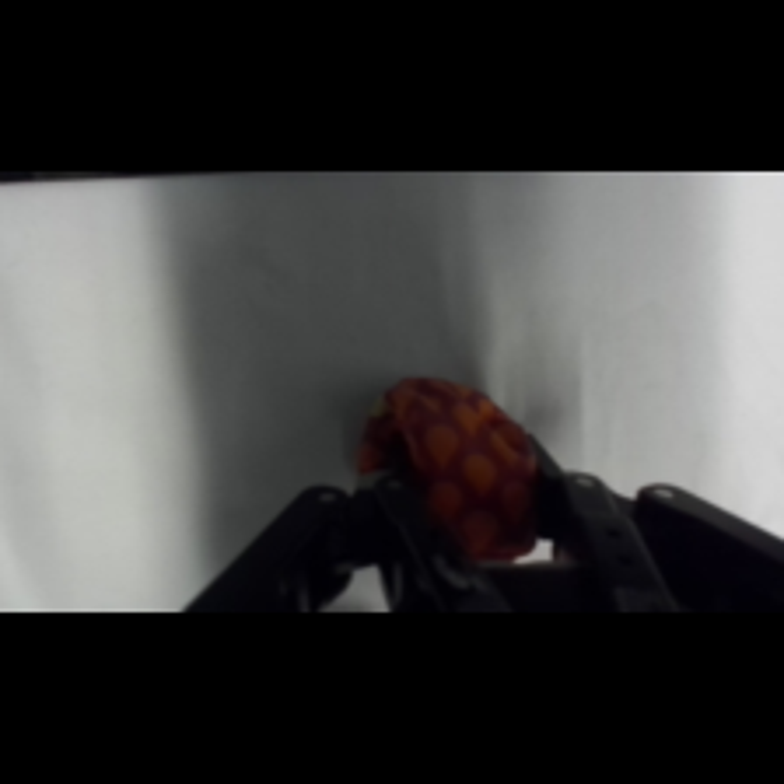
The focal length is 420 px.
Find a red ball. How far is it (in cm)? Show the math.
Location: (460, 467)
Edge pixels: (381, 399), (534, 522)
Span in pixels = √((534 − 381)² + (522 − 399)²) = 196 px
True span ≈ 6.0 cm
Depth = focal length × true span ÷ span in pixels = 420 × 6.0 ÷ 196 = 12.9 cm
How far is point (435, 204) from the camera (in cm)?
16.6
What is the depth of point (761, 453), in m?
0.200
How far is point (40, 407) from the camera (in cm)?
14.8
